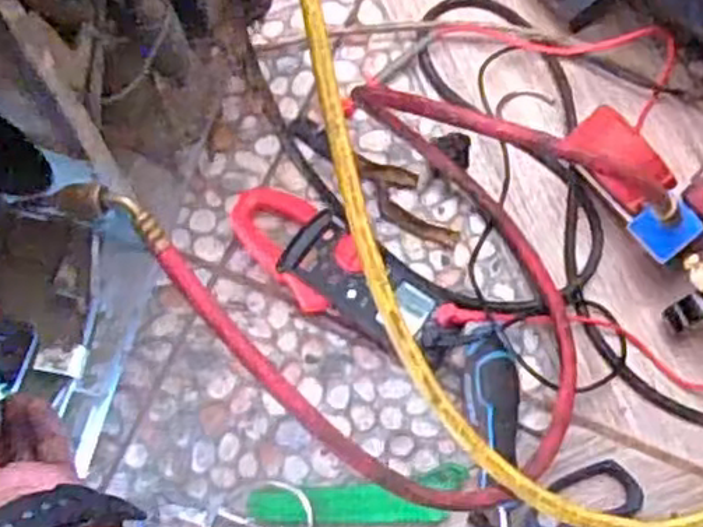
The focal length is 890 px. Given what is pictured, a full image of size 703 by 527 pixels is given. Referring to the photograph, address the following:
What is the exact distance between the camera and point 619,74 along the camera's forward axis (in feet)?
2.179

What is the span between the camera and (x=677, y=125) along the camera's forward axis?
25.66 inches

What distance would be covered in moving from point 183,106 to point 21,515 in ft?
0.993

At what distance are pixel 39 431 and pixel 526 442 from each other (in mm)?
304

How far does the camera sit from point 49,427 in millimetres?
434

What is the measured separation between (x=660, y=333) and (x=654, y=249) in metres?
0.066

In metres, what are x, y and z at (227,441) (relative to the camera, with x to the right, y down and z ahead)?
(-0.082, 0.116, 0.583)

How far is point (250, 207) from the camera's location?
0.628 metres

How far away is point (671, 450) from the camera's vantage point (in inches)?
22.49

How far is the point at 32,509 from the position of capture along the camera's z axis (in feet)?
1.015

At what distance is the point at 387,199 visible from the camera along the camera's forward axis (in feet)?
2.078

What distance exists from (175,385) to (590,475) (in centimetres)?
27.6

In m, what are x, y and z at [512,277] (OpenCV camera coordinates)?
(0.111, 0.010, 0.613)

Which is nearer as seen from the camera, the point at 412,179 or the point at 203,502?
the point at 203,502

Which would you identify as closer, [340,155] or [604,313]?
[340,155]

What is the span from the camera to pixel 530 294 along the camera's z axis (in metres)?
0.605

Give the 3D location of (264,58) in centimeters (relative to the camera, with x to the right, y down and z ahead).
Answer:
(-6.6, -15.7, 68.2)

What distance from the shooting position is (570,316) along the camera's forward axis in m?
0.593

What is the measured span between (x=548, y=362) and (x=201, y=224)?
0.261 m

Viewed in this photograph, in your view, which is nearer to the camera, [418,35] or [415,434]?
[415,434]

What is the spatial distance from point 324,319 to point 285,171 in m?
0.119

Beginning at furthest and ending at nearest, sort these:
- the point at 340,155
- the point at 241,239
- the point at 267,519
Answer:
the point at 241,239 → the point at 267,519 → the point at 340,155

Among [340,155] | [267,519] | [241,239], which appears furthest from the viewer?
[241,239]
